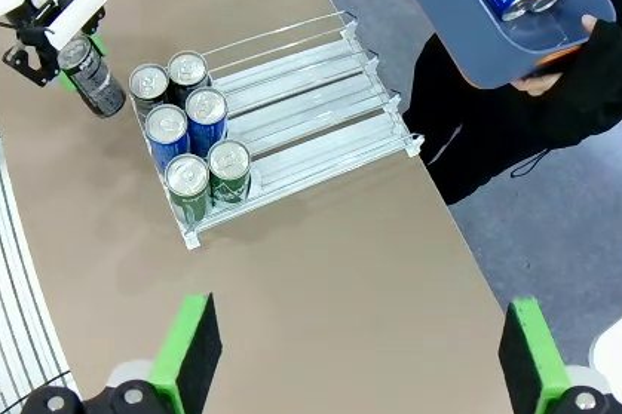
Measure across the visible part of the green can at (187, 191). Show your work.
Physical span ≈ 4.7 cm
Edge pixels: (168, 191), (208, 191)
Span in the image = 208 - 168 = 40 px
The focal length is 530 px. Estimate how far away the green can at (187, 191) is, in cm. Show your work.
Distance from the camera = focal length * physical span / span in the image = 530 * 4.7 / 40 = 62.3 cm
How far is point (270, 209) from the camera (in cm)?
75.0
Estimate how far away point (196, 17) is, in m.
0.842
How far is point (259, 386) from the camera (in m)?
0.658
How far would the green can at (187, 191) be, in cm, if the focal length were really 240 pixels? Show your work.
Distance from the camera = focal length * physical span / span in the image = 240 * 4.7 / 40 = 28.2 cm
